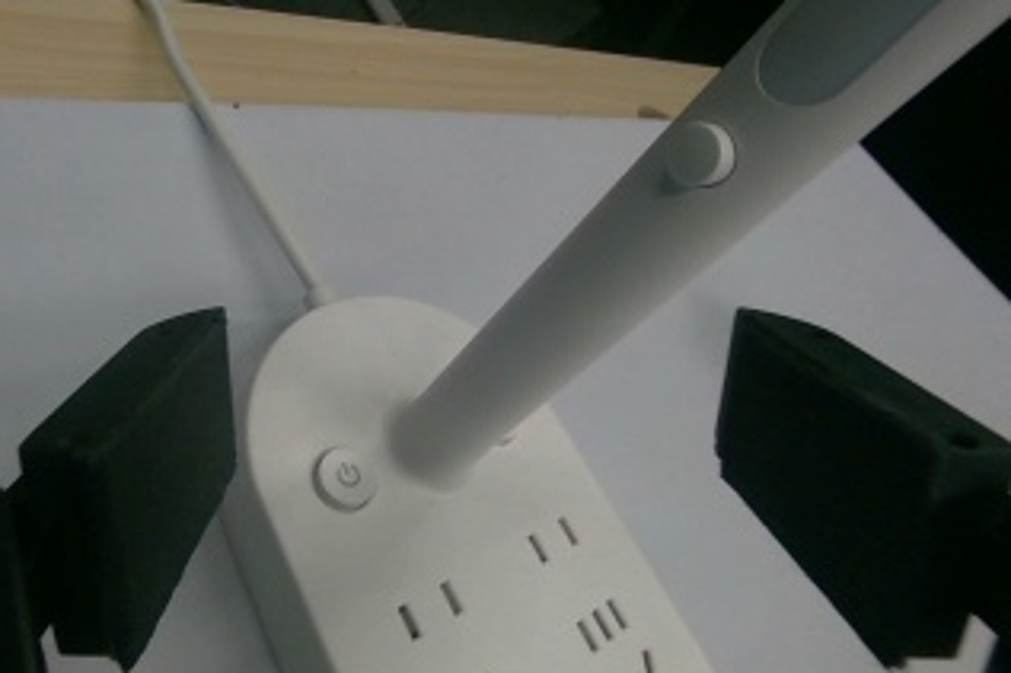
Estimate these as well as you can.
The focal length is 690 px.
Q: Planning a pinch grasp on the power button at pixel (346, 480): how wide is it?
A: 14 mm
